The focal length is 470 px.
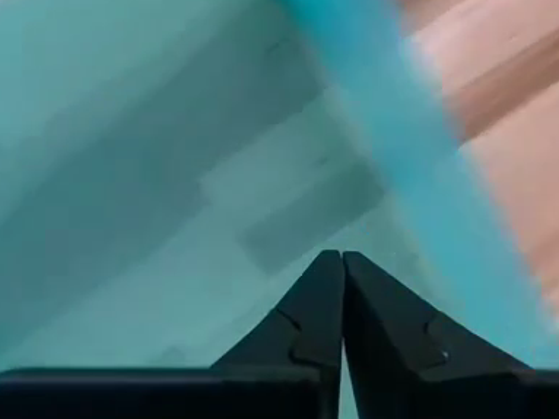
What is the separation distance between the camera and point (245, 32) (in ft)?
0.504

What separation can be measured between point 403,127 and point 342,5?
46 millimetres

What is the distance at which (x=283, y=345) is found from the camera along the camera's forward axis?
0.064 meters

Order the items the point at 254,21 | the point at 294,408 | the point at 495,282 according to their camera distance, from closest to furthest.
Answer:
the point at 294,408, the point at 254,21, the point at 495,282

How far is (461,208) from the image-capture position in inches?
6.61

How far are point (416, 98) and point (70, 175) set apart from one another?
0.391 feet

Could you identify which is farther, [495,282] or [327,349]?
[495,282]

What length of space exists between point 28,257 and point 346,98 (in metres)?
0.119

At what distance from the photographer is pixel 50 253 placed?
16.3 cm

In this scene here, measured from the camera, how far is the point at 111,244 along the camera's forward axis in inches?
6.43

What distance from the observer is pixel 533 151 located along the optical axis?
0.543ft

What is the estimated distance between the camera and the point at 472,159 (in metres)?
0.165

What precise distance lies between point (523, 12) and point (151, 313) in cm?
16.7

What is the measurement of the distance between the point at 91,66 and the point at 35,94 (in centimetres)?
2.0

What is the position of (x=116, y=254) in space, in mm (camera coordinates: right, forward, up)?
(-55, 164, -15)

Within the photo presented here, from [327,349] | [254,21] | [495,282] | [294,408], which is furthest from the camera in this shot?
[495,282]

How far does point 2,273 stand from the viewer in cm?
16.3

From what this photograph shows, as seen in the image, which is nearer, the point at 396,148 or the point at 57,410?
the point at 57,410

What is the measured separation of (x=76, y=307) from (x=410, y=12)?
152mm

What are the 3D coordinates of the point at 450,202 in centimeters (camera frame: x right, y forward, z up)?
(6.2, 16.7, 0.3)

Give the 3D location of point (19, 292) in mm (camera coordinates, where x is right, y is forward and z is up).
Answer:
(-87, 165, -28)

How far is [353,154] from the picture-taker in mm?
162

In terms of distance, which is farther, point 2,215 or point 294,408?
point 2,215
